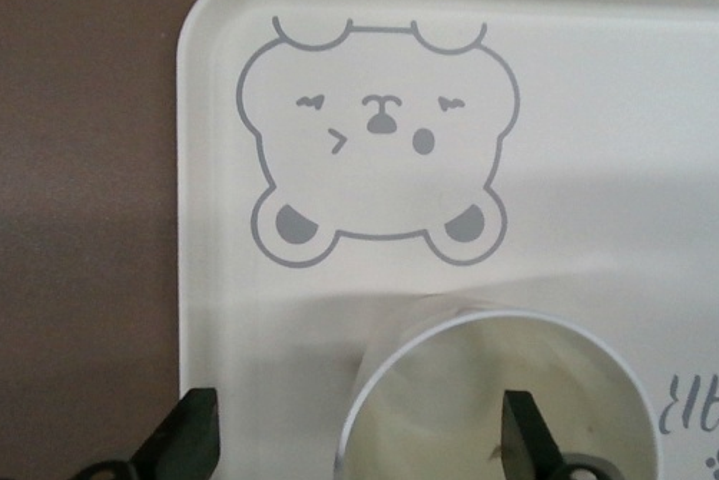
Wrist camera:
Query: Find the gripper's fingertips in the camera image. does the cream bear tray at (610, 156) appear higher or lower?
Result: higher
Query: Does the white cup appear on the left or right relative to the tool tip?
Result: right
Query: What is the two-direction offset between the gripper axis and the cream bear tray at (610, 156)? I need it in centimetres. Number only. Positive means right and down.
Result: 9.4, -8.1
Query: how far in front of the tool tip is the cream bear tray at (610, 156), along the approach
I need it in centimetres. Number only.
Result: 5.7
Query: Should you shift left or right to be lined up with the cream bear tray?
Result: right
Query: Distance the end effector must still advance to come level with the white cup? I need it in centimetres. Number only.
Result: 2.2
